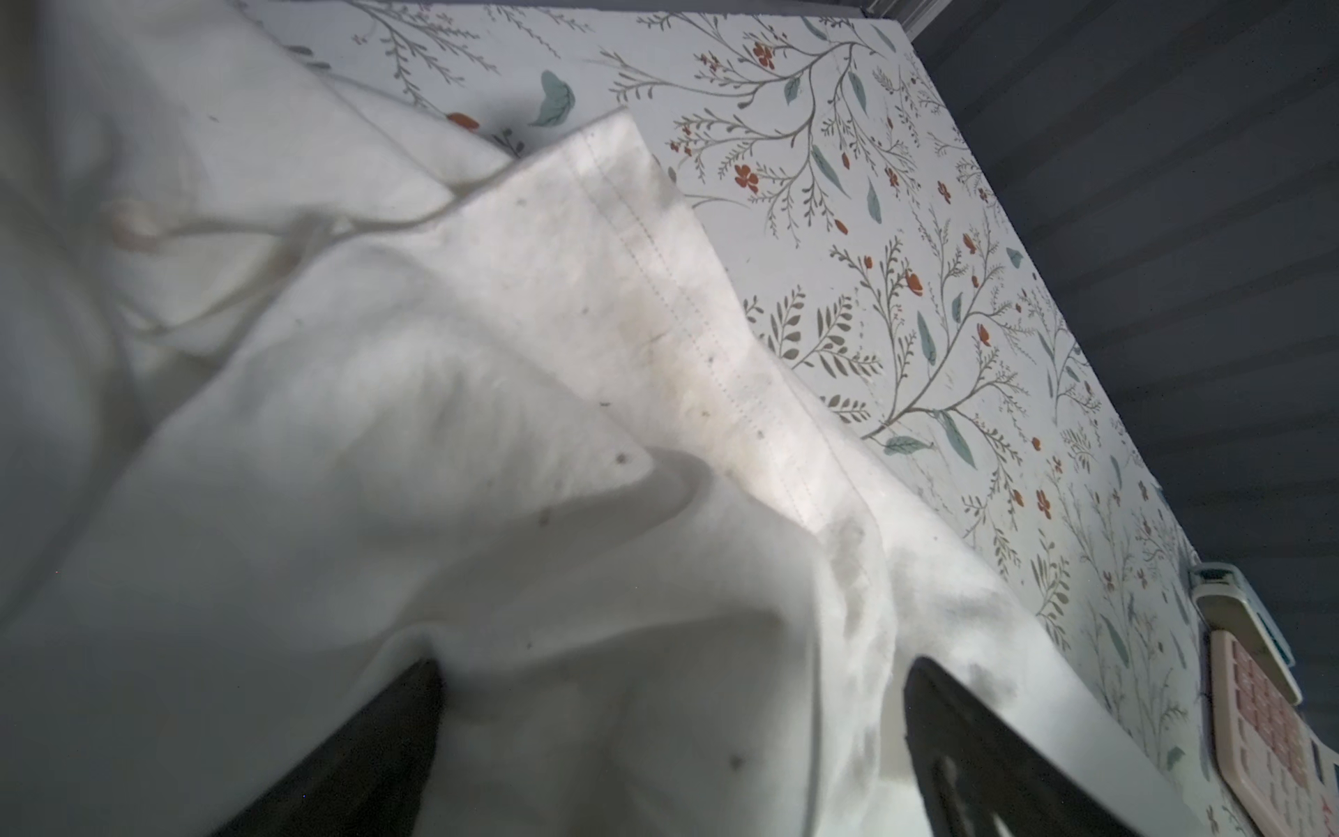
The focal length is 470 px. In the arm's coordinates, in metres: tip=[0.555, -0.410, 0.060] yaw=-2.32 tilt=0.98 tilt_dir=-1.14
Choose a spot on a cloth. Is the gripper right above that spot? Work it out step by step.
Cloth: pixel (467, 443)
Spot straight below the gripper: (599, 679)
Offset right in the picture: about -0.043 m
Offset up in the picture: about 0.045 m
Picture right, in the arm's axes = (cos(yaw), sin(yaw)) = (cos(-2.32), sin(-2.32)) = (-0.681, -0.732)
Picture up, in the arm's axes = (-sin(yaw), cos(yaw)) = (0.732, -0.681)
Move = offset right * picture right + offset up * picture up = -0.043 * (-0.681, -0.732) + 0.045 * (0.732, -0.681) = (0.062, 0.001) m
Goal = tip + move = (0.555, -0.410) + (0.062, 0.001) = (0.617, -0.409) m
Distance to move = sqrt(0.062^2 + 0.001^2) = 0.062 m
Lined up (within 0.02 m)? 0.062 >= 0.02, so no
